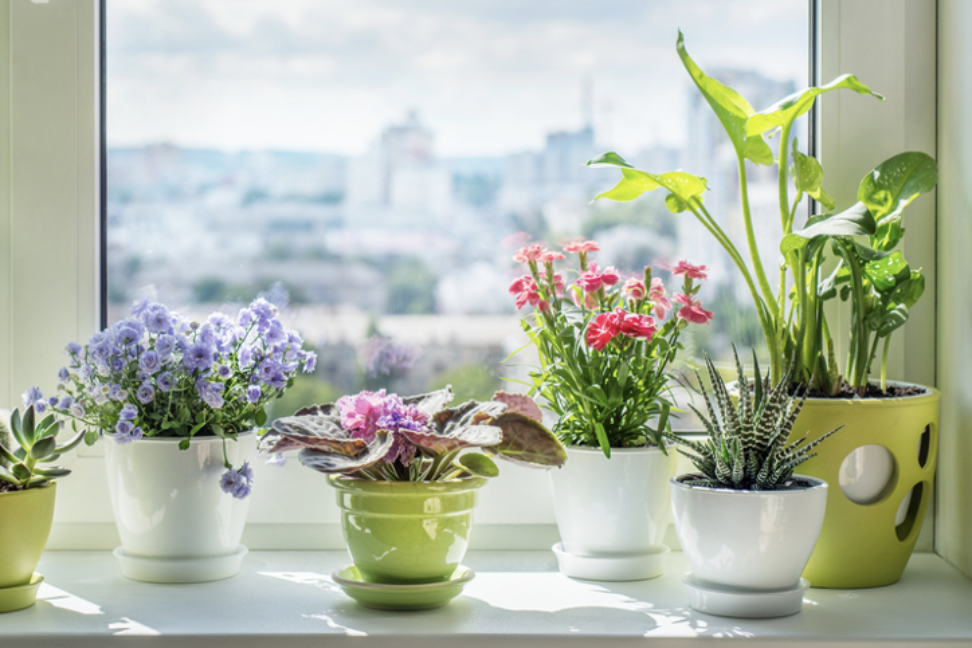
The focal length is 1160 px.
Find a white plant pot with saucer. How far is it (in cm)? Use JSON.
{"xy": [748, 545], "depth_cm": 87.4}
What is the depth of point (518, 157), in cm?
111.5
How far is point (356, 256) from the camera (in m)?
1.12
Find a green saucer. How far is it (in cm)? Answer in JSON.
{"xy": [402, 590], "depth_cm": 90.9}
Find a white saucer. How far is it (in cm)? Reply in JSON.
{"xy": [745, 600], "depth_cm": 88.6}
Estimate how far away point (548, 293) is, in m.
1.02
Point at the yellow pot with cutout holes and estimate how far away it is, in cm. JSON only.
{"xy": [870, 484], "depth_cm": 96.1}
